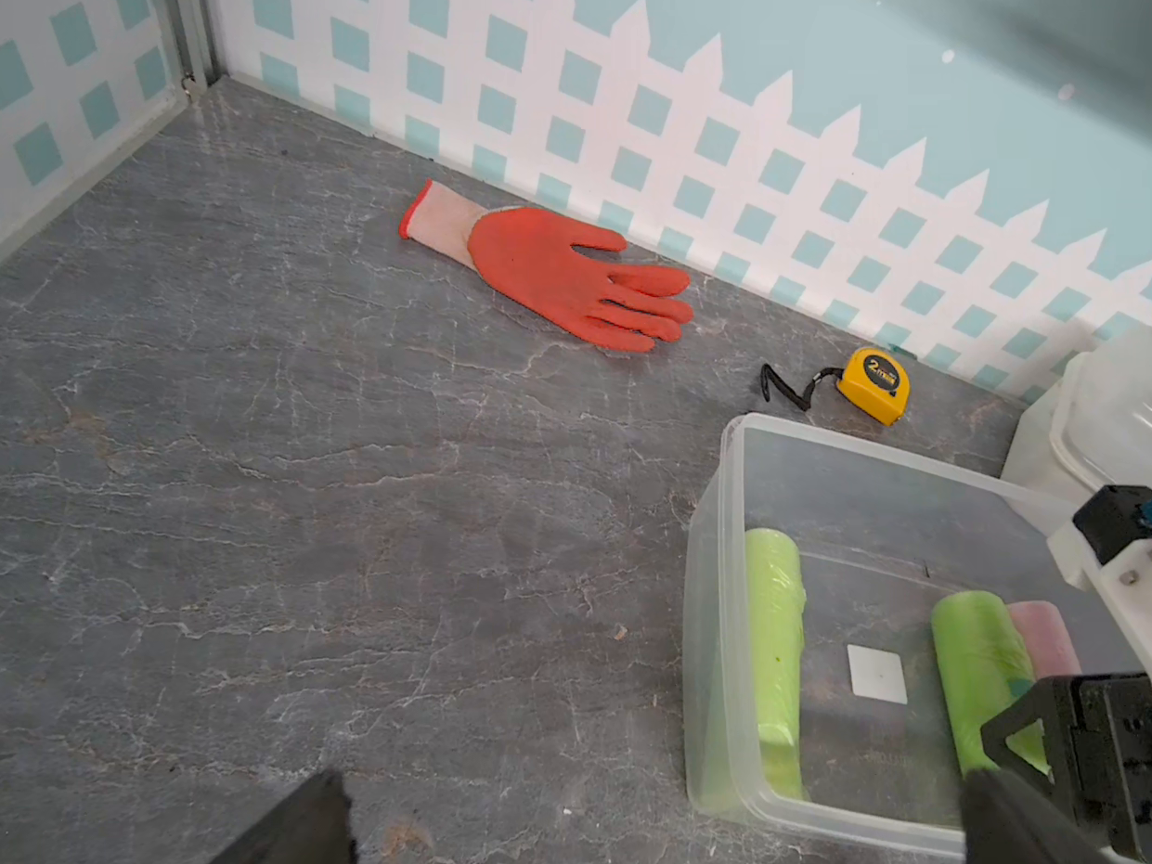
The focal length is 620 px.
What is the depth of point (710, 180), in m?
0.548
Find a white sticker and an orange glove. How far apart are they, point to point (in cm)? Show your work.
White sticker: at (878, 680), depth ≈ 39.9 cm
Orange glove: at (613, 302), depth ≈ 48.8 cm
Offset across the image ≈ 30.4 cm
Depth offset = 48.8 - 39.9 = 8.9 cm
Total distance = √(offset across the image² + depth offset²) = √(30.4² + 8.9²) = 31.7 cm
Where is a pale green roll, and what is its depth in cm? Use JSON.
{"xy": [984, 661], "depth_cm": 38.1}
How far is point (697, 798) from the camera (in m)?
0.312
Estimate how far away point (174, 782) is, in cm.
26.0
